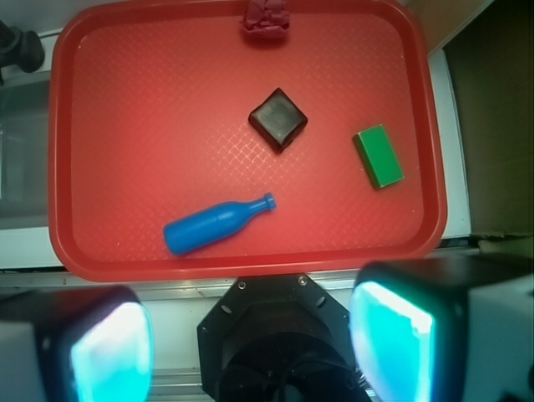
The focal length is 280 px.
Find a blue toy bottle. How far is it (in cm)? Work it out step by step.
Position in the image: (216, 225)
Edge pixels: (165, 243), (274, 200)
Size in pixels = √((274 − 165)² + (243 − 200)²) = 117 px
Actual size ≈ 11.7 cm
Distance from the camera = focal length × actual size / size in pixels = 280 × 11.7 / 117 = 28.0 cm
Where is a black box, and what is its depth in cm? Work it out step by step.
Position in the image: (277, 120)
Edge pixels: (262, 103), (294, 137)
Size in pixels = √((294 − 262)² + (137 − 103)²) = 47 px
Actual size ≈ 4.9 cm
Distance from the camera = focal length × actual size / size in pixels = 280 × 4.9 / 47 = 29.2 cm
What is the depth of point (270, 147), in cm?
30.4
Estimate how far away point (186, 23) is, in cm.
31.3
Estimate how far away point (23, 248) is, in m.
0.307
